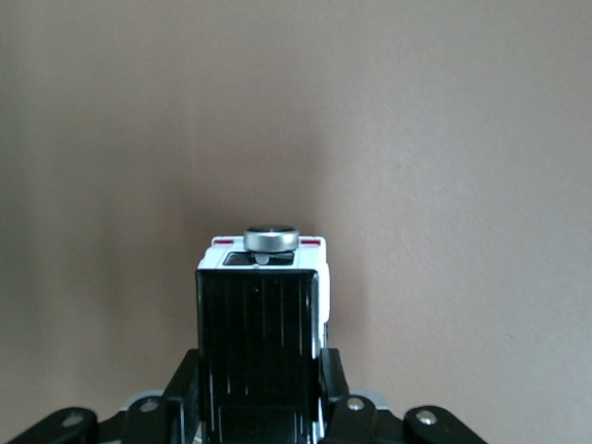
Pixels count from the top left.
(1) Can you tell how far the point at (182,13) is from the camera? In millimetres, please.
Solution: 173 millimetres
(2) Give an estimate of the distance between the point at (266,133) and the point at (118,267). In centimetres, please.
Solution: 9.6 centimetres
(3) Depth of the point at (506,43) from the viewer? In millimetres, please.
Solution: 169 millimetres
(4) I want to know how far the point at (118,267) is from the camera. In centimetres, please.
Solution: 19.1 centimetres
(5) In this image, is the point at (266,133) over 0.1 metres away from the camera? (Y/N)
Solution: Y
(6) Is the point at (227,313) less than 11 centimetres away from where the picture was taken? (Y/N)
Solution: N
